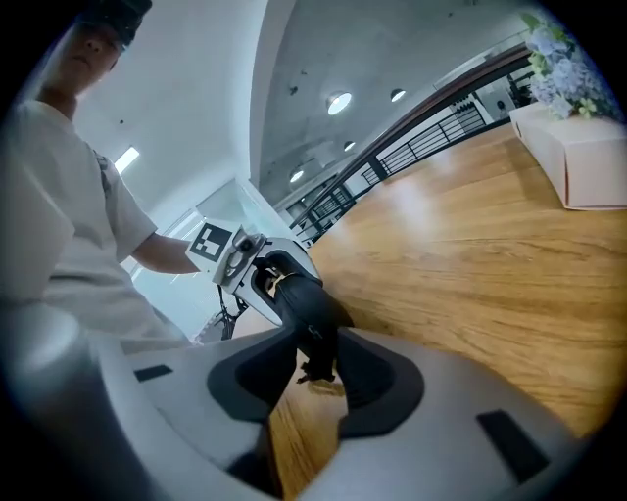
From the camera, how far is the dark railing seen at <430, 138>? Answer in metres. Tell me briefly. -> 3.39 metres.
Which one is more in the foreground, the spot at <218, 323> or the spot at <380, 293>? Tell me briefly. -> The spot at <380, 293>, by the look of it.
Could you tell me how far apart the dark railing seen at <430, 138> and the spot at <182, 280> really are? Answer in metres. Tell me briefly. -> Straight line: 7.46 metres.
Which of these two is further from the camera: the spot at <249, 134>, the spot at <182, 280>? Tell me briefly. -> The spot at <182, 280>, I'd say.
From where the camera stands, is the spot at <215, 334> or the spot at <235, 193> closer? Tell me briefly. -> The spot at <215, 334> sits closer.
